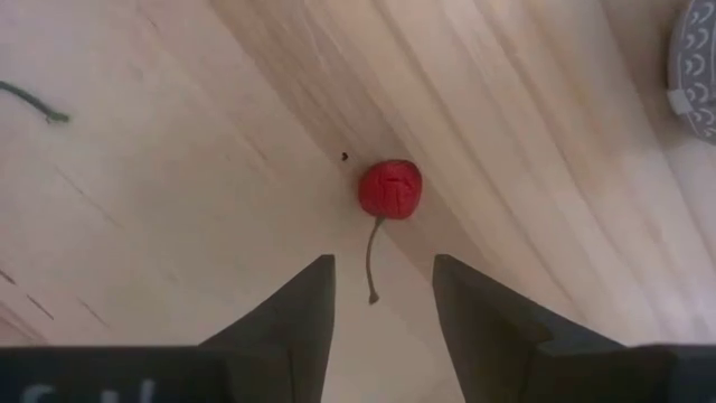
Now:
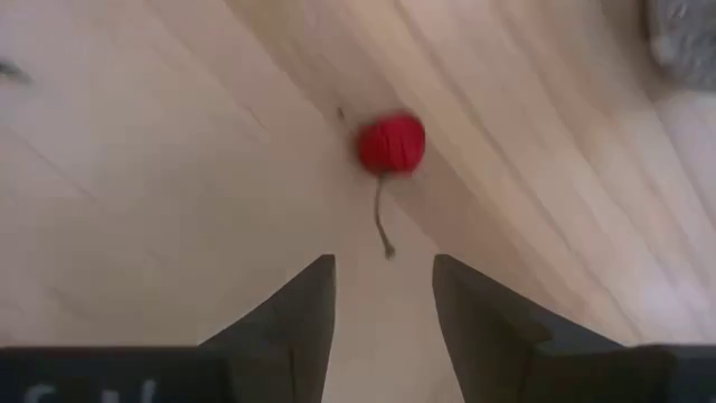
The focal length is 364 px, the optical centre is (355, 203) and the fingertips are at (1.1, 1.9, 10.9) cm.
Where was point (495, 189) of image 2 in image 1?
[487, 228]
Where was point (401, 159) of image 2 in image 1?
[395, 207]
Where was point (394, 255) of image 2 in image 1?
[377, 302]
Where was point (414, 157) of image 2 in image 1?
[408, 205]
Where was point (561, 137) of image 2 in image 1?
[561, 179]
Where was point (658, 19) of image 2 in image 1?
[677, 73]
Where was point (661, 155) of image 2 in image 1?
[666, 197]
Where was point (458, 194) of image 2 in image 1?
[451, 232]
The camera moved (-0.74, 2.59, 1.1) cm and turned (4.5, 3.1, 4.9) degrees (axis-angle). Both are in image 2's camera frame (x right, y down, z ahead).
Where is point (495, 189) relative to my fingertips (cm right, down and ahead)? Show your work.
Match in image 1: (487, 228)
Lens distortion: small
Without the rotation = (487, 228) rotated by (-4.5, -3.1, -4.9) degrees = (469, 246)
Disparity in y = 246 - 189 = 57 px
Pixels from centre = 246 - 203 = 43 px
Depth = (focal length * move down - pixels from centre * move ahead) / disparity = (364 * 2.59 - 43 * 1.1) / 57 = (942.76 - 47.3) / 57 = 895.46 / 57 = 15.7 cm
Right of the camera = (x - centre x) * depth / focal length = (495 - 355) * 15.7 / 364 = 6.0 cm
Down from the camera = (y - centre y) * depth / focal length = (189 - 203) * 15.7 / 364 = -0.6 cm
Offset = (right, down, depth) - fingertips = (6.0, -0.6, 15.7) - (1.1, 1.9, 10.9) = (4.9, -2.5, 4.8) cm
Would closing now pinch that exact spot? no
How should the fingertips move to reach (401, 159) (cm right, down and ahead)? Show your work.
Match in image 1: (395, 207)
Lens distortion: small
Without the rotation = (395, 207) rotated by (-4.5, -3.1, -4.9) degrees = (377, 233)
Disparity in y = 233 - 159 = 74 px
Pixels from centre = 233 - 203 = 30 px
Depth = (focal length * move down - pixels from centre * move ahead) / disparity = (364 * 2.59 - 30 * 1.1) / 74 = (942.76 - 33) / 74 = 909.76 / 74 = 12.3 cm
Right of the camera = (x - centre x) * depth / focal length = (401 - 355) * 12.3 / 364 = 1.6 cm
Down from the camera = (y - centre y) * depth / focal length = (159 - 203) * 12.3 / 364 = -1.5 cm
Offset = (right, down, depth) - fingertips = (1.6, -1.5, 12.3) - (1.1, 1.9, 10.9) = (0.5, -3.4, 1.4) cm
Would closing now pinch that exact spot? no
